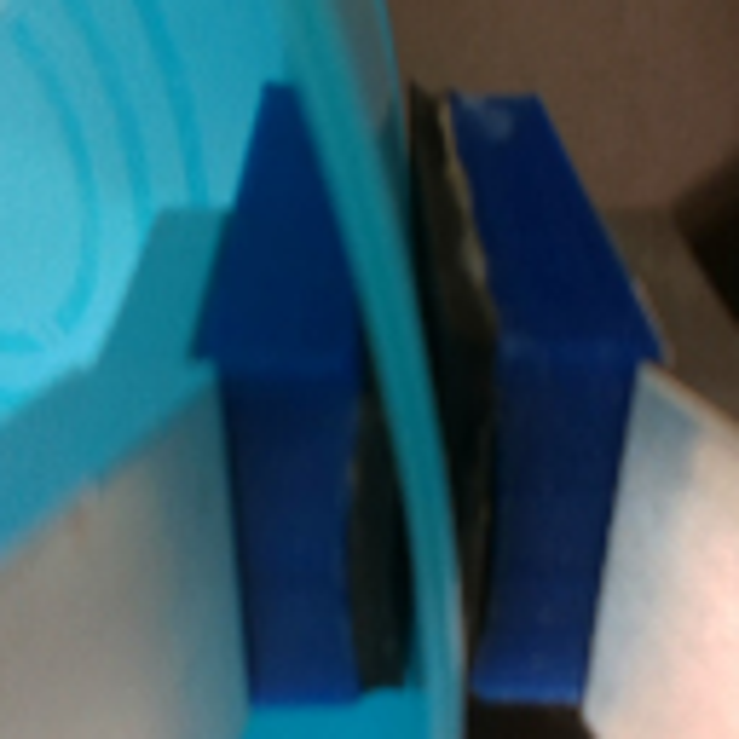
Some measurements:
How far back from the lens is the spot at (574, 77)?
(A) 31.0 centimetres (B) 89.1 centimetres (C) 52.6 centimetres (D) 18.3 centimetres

C

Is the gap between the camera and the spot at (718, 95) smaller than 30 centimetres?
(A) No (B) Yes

A

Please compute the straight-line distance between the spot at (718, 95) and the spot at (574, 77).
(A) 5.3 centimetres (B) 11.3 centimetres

B

